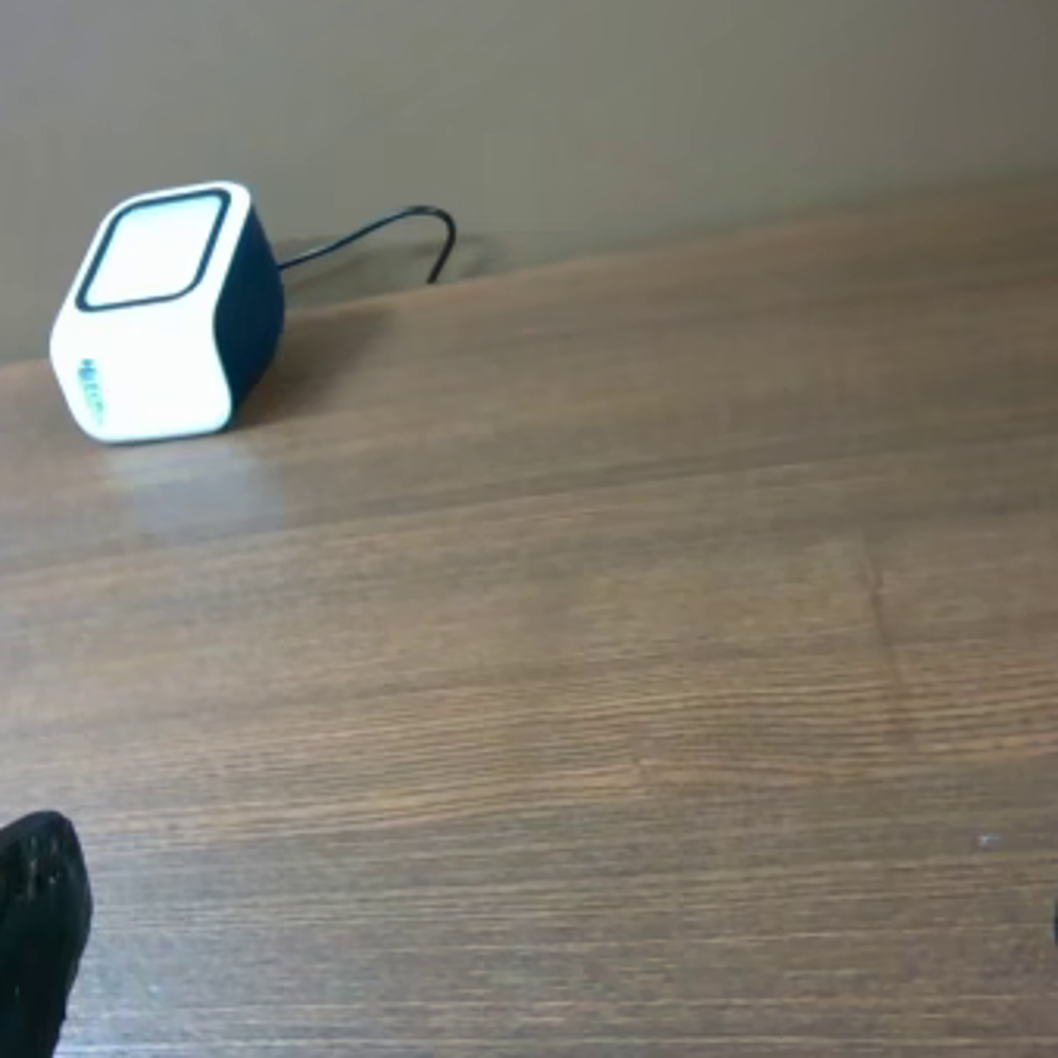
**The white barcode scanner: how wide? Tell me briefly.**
roughly 11.2 cm

